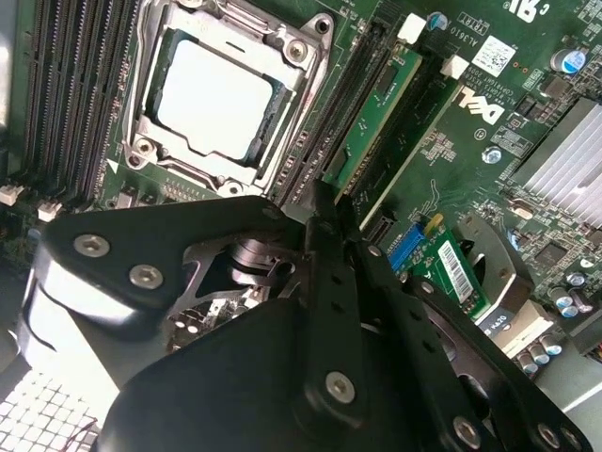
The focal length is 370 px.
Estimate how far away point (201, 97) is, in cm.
16.0
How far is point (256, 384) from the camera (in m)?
0.066
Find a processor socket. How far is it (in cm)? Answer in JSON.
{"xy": [230, 77], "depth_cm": 15.6}
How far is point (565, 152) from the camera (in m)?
0.153
